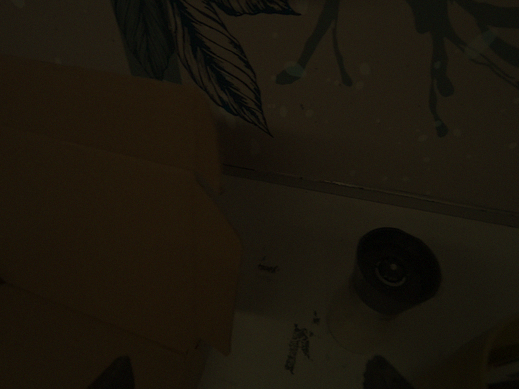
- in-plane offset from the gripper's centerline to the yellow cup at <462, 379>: right by 0.12 m, down by 0.07 m
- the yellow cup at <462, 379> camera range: 0.16 m
